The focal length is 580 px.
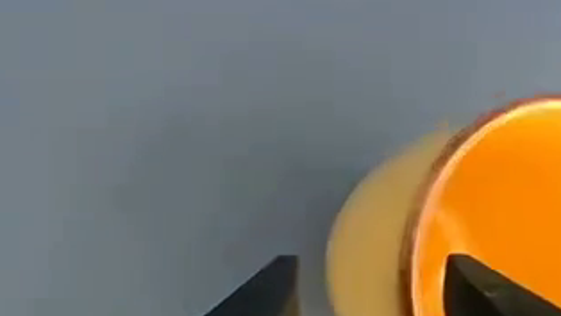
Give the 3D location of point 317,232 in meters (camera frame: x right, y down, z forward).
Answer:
(0.014, 0.029, 0.220)

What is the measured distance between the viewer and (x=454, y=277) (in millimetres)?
95

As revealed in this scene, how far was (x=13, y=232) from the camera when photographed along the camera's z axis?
19.8 cm

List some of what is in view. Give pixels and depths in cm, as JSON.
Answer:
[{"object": "yellow-orange mug", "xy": [547, 256], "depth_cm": 17.2}]

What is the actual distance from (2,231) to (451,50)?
0.183 m

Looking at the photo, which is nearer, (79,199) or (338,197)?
(79,199)

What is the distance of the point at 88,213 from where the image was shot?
0.669ft

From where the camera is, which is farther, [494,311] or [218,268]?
[218,268]

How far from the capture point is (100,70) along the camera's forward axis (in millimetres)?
211

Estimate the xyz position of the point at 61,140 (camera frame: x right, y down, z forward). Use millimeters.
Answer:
(-74, -6, 205)

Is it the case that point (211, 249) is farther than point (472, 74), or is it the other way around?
point (472, 74)

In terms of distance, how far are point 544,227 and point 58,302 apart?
160mm

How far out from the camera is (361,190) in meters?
0.213

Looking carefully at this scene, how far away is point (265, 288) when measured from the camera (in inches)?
3.54

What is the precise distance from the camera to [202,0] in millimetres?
222

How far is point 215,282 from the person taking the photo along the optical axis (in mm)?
210

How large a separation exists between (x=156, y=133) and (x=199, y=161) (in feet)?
0.059
